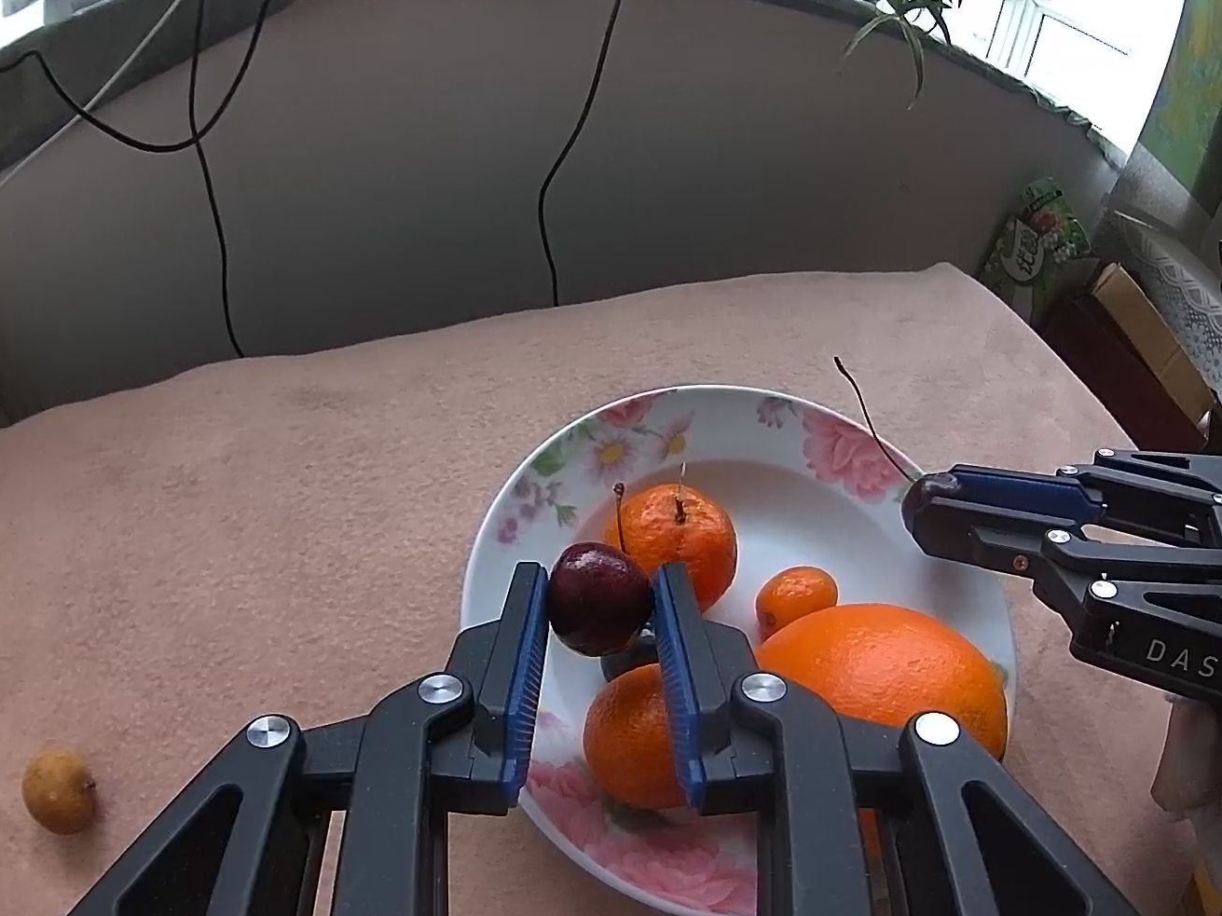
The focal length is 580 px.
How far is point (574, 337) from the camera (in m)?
0.274
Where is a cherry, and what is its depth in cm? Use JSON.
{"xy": [598, 598], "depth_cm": 11.0}
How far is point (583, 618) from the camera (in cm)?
11.0
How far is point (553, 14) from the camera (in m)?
0.289
